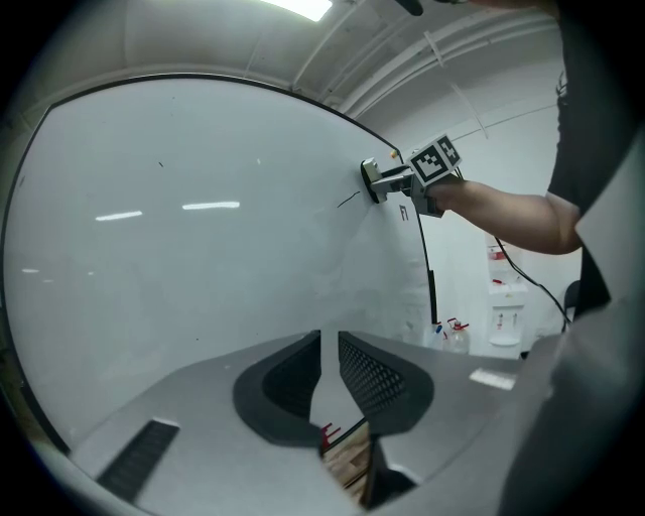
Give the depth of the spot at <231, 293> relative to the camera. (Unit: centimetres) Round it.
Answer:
19 cm
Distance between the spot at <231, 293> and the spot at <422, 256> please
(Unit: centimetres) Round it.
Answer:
65 cm
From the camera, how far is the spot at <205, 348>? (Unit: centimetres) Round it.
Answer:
15 cm
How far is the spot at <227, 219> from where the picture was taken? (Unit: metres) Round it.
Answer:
0.19 m
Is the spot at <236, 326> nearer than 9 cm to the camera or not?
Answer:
Nope
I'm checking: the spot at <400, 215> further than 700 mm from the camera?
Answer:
Nope
